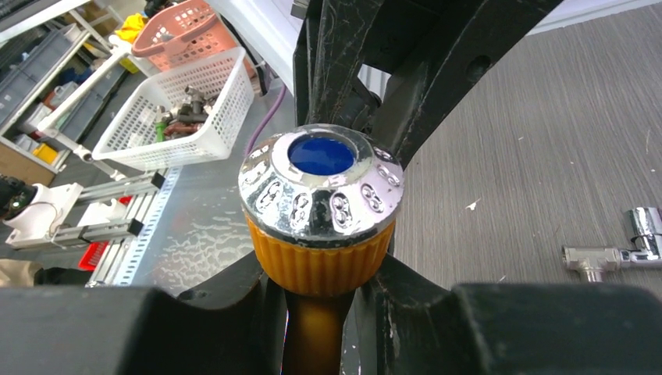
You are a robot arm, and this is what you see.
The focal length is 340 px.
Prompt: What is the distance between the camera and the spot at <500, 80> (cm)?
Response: 52.6 centimetres, roughly.

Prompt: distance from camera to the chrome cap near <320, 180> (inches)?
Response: Approximately 2.8 inches.

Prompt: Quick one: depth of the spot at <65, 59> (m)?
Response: 3.412 metres, roughly.

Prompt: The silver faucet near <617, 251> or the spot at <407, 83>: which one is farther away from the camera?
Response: I'd go with the silver faucet near <617, 251>.

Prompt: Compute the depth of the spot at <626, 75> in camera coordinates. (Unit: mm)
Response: Looks like 445 millimetres.

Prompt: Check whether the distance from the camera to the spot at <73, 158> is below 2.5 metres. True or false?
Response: false

